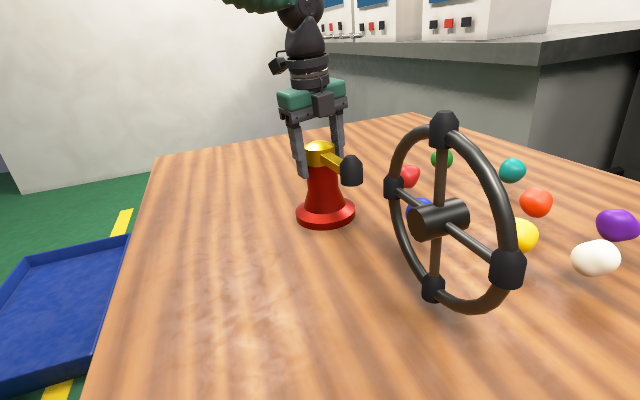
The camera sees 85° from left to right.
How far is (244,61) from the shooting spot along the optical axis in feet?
11.776

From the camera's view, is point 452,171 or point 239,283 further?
point 452,171

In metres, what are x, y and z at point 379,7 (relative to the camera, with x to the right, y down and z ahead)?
(0.379, -1.226, 2.207)

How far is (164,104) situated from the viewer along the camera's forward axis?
350.7cm

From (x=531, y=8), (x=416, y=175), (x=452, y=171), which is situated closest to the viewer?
(x=416, y=175)

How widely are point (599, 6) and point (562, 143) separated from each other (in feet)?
8.021

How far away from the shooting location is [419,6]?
208.2 centimetres

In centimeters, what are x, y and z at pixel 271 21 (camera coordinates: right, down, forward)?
(-49.3, -181.5, 352.5)

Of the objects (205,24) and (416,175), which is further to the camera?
(205,24)

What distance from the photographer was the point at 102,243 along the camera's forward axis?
2257 mm

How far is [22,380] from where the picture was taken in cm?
134.4

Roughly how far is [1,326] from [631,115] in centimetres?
303.2

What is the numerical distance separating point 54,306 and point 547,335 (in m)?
2.219

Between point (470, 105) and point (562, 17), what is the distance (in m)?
2.560

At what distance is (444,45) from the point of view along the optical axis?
5.488 feet

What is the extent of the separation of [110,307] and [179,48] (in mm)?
3449

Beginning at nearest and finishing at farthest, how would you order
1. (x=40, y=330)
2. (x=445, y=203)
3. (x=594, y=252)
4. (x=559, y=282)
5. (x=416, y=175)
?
(x=445, y=203) → (x=594, y=252) → (x=559, y=282) → (x=416, y=175) → (x=40, y=330)

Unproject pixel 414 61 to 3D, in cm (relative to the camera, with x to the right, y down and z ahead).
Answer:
(57.2, -83.8, 209.8)

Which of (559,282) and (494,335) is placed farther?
(559,282)

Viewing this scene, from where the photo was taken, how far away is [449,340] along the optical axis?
401 millimetres

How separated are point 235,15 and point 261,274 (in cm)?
352.5

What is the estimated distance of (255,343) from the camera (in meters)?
0.423

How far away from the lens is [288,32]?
539mm
